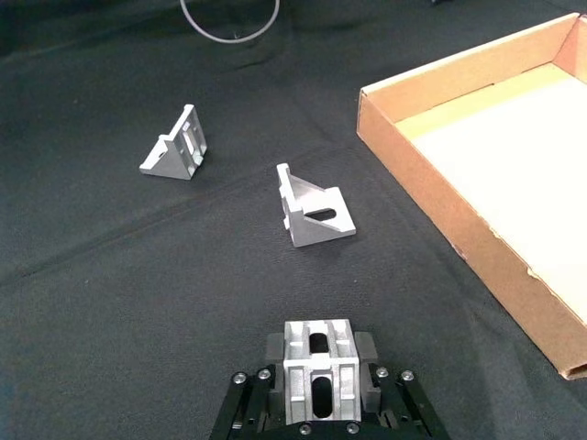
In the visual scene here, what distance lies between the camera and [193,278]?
22.1 centimetres

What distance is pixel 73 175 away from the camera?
0.894ft

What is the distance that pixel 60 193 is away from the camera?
0.263m

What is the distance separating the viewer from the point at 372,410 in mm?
130

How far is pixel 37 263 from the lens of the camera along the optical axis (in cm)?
23.1

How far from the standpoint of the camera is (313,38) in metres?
0.365

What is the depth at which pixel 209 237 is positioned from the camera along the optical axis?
237 millimetres

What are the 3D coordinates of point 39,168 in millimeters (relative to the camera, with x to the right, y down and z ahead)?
(-196, -41, 278)

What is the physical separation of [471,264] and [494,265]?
20 mm

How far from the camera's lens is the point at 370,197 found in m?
0.249

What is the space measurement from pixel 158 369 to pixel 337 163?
7.03 inches

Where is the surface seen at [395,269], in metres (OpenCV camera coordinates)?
(0.062, 0.029, 0.217)

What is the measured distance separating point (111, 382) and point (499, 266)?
0.214m

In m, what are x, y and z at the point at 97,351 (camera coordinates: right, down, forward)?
(-0.108, 0.073, 0.199)

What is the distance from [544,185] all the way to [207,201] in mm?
235

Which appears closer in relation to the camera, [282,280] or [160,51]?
[282,280]

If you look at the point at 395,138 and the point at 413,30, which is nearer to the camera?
the point at 395,138

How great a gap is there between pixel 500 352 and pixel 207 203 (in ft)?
0.648

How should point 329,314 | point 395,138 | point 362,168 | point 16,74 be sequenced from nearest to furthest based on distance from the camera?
1. point 329,314
2. point 395,138
3. point 362,168
4. point 16,74

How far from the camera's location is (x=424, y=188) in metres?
0.228

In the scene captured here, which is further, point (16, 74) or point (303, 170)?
point (16, 74)

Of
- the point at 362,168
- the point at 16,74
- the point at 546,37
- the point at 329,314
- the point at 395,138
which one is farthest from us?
the point at 16,74
